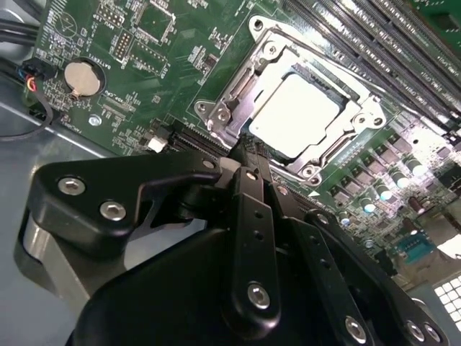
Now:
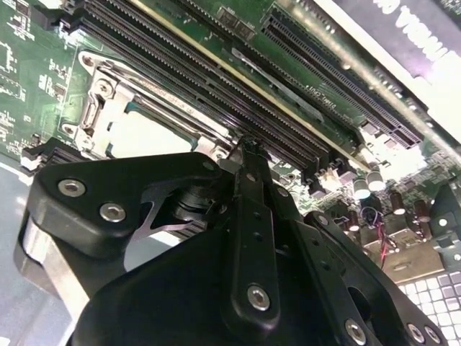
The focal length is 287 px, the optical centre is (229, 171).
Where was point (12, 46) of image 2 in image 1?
[178, 16]
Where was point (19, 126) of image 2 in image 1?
[141, 110]
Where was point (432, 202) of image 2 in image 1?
out of view
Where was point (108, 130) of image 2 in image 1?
[255, 100]
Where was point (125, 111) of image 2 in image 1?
[283, 77]
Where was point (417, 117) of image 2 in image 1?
out of view
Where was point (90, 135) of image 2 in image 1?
[230, 110]
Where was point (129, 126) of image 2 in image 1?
[280, 94]
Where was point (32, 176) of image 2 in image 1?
hidden
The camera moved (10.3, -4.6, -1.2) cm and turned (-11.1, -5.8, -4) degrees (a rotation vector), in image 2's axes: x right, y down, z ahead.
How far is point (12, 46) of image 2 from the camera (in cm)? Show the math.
Match in image 1: (178, 16)
Lens distortion: small
Corrected for the turn = (178, 16) rotated by (11.1, 5.8, 4) degrees = (217, -66)
Parallax in x = 217 - 12 = 205 px
Pixels from centre = 217 - 229 = -12 px
Depth = (focal length * move right - pixels from centre * move ahead) / parallax = (287 * 10.3 - (-12) * (-1.2)) / 205 = (2956.1 - 14.4) / 205 = 2941.7 / 205 = 14.3 cm
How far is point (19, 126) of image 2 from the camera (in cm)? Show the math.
Match in image 1: (141, 110)
Lens distortion: small
Corrected for the turn = (141, 110) rotated by (11.1, 5.8, 4) degrees = (174, 46)
Parallax in x = 174 - 19 = 155 px
Pixels from centre = 174 - 229 = -55 px
Depth = (focal length * move right - pixels from centre * move ahead) / parallax = (287 * 10.3 - (-55) * (-1.2)) / 155 = (2956.1 - 66) / 155 = 2890.1 / 155 = 18.6 cm
